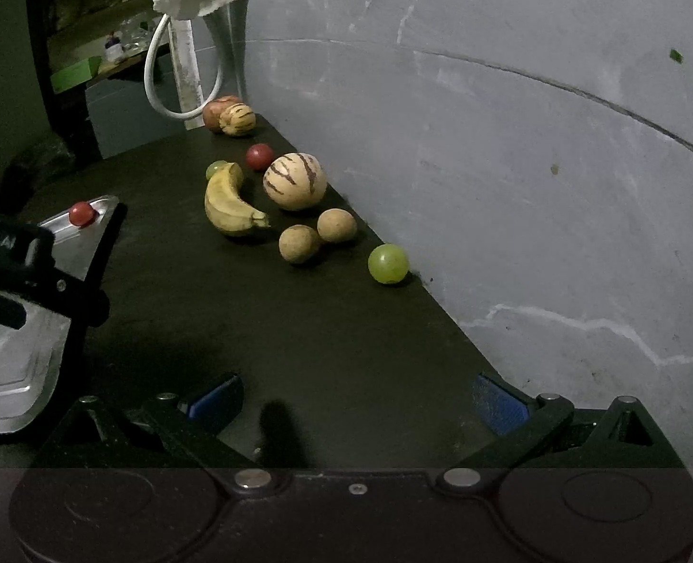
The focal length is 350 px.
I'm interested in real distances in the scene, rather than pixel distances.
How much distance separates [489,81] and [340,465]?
0.599 ft

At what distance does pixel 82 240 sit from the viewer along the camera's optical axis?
0.311 meters

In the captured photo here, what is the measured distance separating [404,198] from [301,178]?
0.303 feet

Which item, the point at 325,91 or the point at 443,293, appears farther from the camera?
the point at 325,91

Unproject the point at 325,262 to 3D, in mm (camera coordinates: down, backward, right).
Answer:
(-13, -256, -15)

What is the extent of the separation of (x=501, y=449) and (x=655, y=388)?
0.284 ft

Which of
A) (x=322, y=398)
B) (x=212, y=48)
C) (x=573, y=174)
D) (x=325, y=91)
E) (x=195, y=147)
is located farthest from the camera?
(x=212, y=48)

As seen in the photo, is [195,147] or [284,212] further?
[195,147]

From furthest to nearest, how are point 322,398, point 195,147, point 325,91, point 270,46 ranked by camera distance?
point 195,147 > point 270,46 > point 325,91 > point 322,398

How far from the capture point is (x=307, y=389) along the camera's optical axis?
0.180 meters

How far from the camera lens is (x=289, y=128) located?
1.449 ft

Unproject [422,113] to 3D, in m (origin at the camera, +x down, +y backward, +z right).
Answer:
(-0.094, -0.181, 0.042)

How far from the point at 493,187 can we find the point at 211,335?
180 millimetres

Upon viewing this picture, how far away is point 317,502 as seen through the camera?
49 mm

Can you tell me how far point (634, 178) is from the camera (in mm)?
83

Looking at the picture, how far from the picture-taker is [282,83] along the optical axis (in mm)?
409

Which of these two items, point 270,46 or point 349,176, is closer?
point 349,176

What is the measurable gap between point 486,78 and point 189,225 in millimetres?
277

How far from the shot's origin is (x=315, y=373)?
18.7cm

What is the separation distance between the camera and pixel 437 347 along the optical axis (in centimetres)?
19.5

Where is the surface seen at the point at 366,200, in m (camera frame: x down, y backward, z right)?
(-0.066, -0.290, 0.016)

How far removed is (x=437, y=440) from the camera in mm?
154

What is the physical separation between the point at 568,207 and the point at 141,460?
152 millimetres
